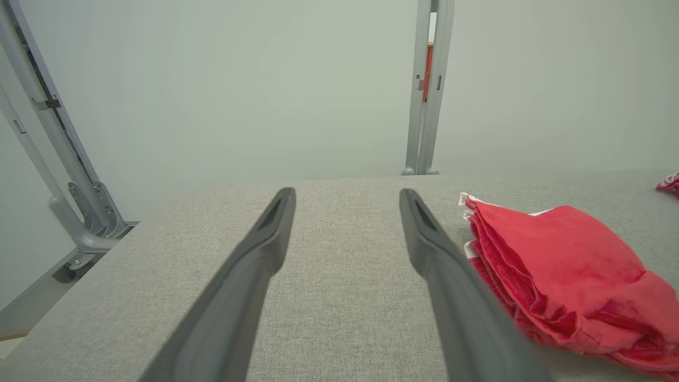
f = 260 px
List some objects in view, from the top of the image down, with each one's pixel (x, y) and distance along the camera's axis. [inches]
- white partition board: [576, 85]; 25.6 in
- white partition board: [166, 100]; 27.3 in
- red folded cloth: [566, 280]; 7.5 in

